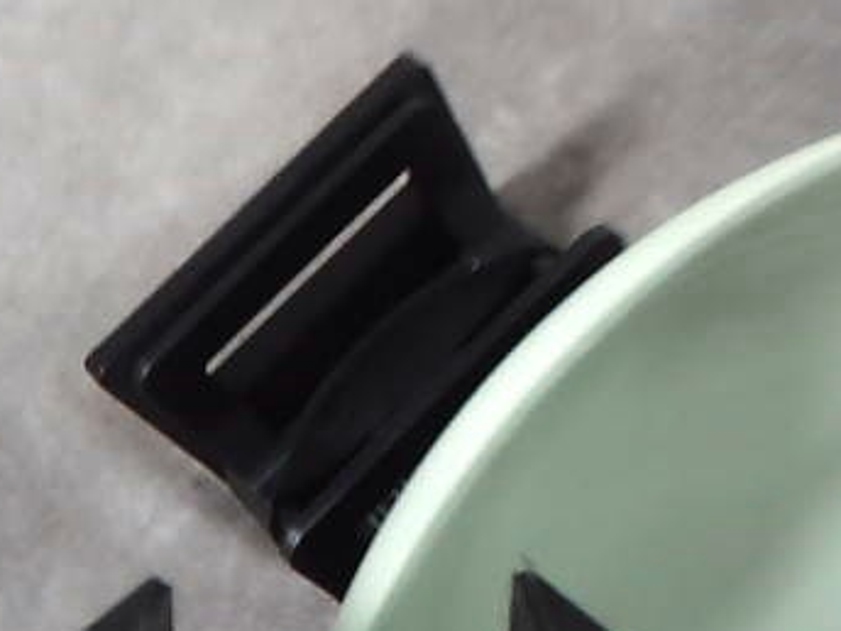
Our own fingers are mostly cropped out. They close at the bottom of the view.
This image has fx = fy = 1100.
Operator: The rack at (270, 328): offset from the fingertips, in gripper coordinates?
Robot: left by 1.8 cm, then down by 2.8 cm, then forward by 16.9 cm
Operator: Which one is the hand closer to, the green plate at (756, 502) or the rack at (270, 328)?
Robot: green plate
